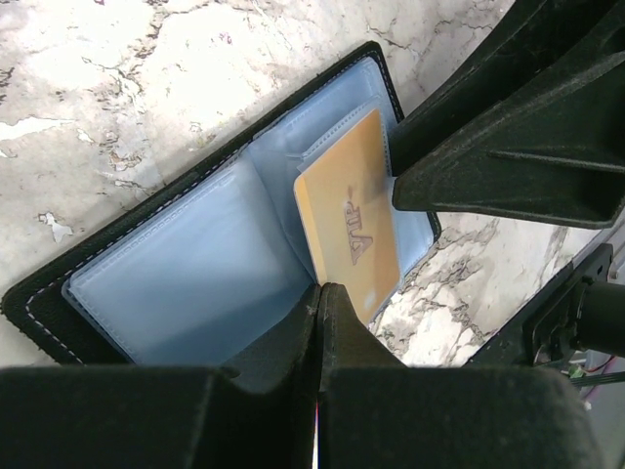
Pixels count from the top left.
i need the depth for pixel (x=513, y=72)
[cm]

15cm.

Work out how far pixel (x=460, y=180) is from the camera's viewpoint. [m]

0.15m.

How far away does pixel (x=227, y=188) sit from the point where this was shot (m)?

0.14m.

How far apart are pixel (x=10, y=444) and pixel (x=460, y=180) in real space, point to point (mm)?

140mm.

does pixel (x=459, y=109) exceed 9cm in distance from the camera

Yep.

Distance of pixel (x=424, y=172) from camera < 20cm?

Yep.

